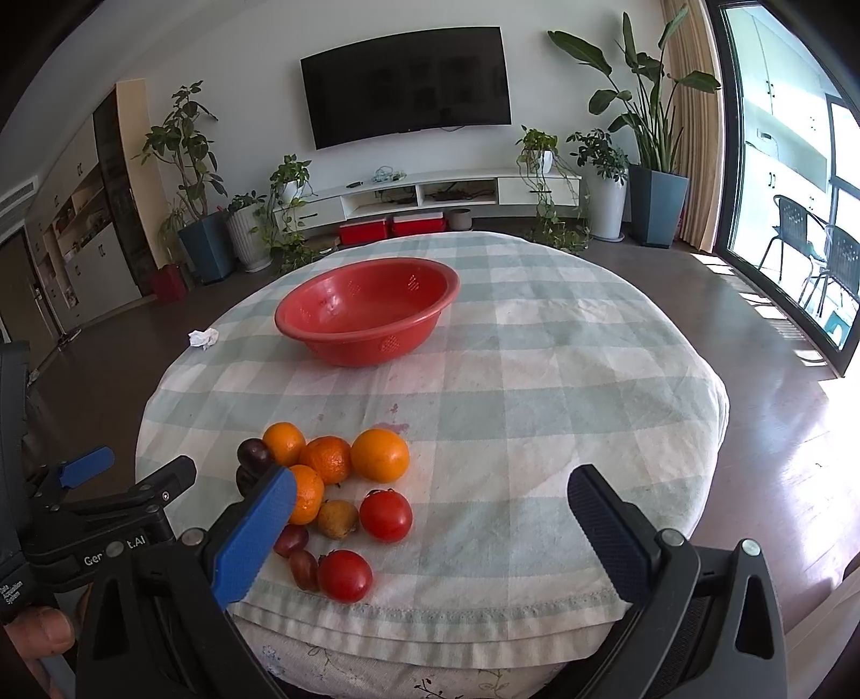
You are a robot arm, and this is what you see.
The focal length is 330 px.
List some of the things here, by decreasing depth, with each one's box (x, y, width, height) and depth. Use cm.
1. red storage box: [339, 218, 50, 27], 212.8 cm
2. red storage box: [392, 212, 55, 25], 205.9 cm
3. white tv stand: [297, 168, 283, 61], 202.7 cm
4. potted plant: [226, 190, 46, 83], 190.4 cm
5. potted plant: [517, 125, 41, 50], 154.2 cm
6. potted plant: [567, 129, 62, 113], 151.8 cm
7. red plastic basin: [275, 258, 185, 109], 40.6 cm
8. crumpled white tissue: [189, 328, 30, 23], 39.9 cm
9. orange fruit: [262, 422, 44, 45], 22.6 cm
10. orange fruit: [299, 436, 53, 50], 21.2 cm
11. orange fruit: [351, 428, 59, 55], 21.0 cm
12. orange fruit: [289, 465, 36, 60], 18.4 cm
13. brown round fruit: [317, 500, 42, 40], 18.4 cm
14. red tomato: [360, 489, 53, 54], 17.8 cm
15. red tomato: [317, 550, 55, 53], 14.8 cm

